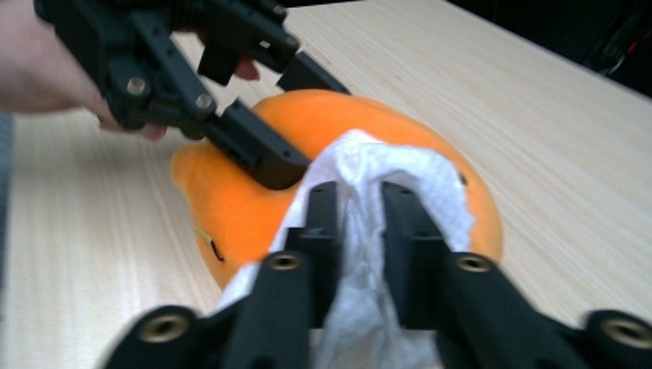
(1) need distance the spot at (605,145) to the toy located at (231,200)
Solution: Roughly 35.1 cm.
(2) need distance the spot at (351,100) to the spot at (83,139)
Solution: Roughly 22.2 cm.
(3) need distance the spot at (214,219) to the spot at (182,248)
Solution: Roughly 7.3 cm.
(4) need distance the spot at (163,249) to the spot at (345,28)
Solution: Roughly 37.8 cm.
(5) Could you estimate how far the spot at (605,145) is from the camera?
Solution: Roughly 31.2 cm.
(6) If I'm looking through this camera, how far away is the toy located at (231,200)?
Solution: Roughly 13.7 cm.
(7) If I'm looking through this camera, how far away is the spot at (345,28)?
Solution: Roughly 45.2 cm.
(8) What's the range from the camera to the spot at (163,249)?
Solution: Roughly 19.5 cm.
